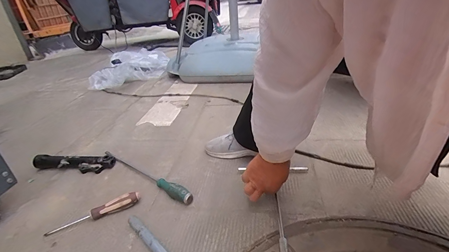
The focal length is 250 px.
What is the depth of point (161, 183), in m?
0.687
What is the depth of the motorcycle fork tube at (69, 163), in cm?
76.8
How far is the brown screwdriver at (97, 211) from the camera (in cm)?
58.1
